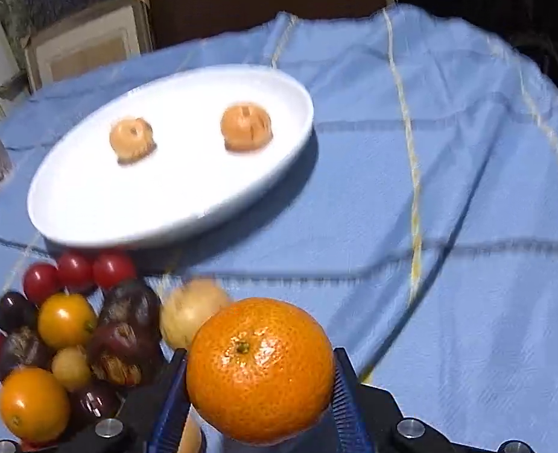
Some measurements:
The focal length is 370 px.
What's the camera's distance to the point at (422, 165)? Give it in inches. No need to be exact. 10 inches
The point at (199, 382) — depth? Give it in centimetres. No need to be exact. 10 centimetres
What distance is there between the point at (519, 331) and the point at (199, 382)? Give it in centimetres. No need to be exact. 16 centimetres
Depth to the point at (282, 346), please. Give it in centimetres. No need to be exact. 10 centimetres
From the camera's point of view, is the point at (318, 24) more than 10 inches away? yes
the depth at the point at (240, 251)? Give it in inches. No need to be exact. 9 inches
